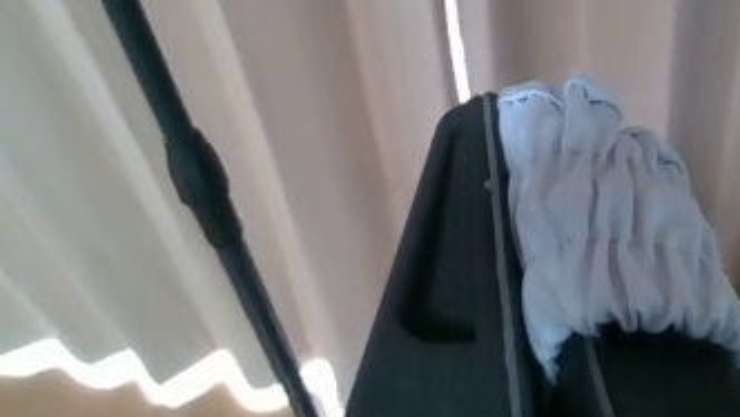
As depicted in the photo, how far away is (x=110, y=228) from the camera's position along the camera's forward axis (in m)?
1.11

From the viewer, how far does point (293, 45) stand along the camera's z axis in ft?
2.47

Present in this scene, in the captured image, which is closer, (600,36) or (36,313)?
(600,36)

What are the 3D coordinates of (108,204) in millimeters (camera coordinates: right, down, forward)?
(-366, -9, 1079)

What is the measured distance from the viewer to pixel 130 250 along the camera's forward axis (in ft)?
3.78

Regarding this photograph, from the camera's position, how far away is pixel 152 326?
128.0 cm

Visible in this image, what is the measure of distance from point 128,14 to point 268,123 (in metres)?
0.38

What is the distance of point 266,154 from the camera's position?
32.51 inches

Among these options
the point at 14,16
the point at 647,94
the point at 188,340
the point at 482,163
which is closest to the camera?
the point at 482,163

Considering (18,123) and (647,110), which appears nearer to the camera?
(647,110)

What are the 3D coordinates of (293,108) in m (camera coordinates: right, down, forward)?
(-0.083, -0.109, 0.799)

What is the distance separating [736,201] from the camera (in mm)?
794

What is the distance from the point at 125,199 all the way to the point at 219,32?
0.45 metres

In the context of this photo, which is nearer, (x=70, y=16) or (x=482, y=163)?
(x=482, y=163)

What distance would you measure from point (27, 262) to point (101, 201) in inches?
9.08

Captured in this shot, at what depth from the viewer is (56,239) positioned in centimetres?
109.3

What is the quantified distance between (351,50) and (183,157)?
13.43 inches

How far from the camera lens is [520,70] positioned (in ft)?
2.29

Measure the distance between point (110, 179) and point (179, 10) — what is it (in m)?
0.41

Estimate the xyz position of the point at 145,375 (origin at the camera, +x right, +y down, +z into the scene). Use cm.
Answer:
(-40.5, 30.1, 141.4)

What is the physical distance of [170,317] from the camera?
4.190 ft

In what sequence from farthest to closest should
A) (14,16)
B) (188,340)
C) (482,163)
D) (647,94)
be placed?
(188,340), (14,16), (647,94), (482,163)

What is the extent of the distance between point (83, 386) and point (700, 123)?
3.981ft
